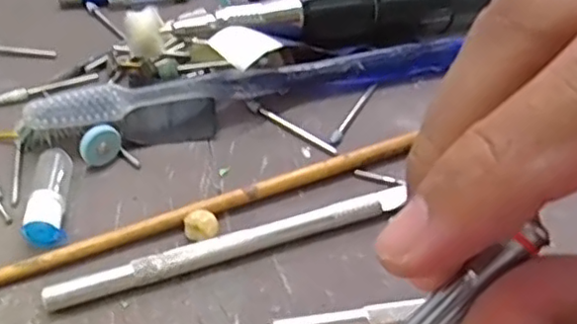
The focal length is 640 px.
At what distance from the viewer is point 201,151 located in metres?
0.238

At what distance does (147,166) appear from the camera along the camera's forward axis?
0.231 metres

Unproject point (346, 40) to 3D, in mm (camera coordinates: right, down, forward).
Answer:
(24, -51, 278)

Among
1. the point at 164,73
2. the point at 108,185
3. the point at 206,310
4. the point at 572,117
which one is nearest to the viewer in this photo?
the point at 572,117

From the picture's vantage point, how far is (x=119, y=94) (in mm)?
227

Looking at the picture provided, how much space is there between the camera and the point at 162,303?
0.636ft

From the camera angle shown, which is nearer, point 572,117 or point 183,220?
point 572,117

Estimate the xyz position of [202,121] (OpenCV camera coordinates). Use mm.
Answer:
(-33, -15, 243)

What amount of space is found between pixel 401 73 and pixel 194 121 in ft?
0.298

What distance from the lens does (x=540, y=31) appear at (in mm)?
104

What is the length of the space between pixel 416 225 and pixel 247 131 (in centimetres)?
15.6

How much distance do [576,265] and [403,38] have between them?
0.184 metres

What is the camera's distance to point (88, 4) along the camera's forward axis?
11.27 inches

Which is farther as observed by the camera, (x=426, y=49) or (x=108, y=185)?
(x=426, y=49)

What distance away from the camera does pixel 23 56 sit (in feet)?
0.857

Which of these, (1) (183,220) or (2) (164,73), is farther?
(2) (164,73)

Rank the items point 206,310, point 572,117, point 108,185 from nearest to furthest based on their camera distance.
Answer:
point 572,117
point 206,310
point 108,185

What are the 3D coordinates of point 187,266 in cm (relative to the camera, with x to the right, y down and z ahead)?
(-3.2, 3.3, 19.9)

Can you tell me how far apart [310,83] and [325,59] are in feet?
0.040

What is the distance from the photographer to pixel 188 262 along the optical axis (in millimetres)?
199

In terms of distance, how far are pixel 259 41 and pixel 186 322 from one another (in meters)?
0.110

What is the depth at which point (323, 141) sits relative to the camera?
0.246 m

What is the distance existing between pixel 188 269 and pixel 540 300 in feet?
0.379
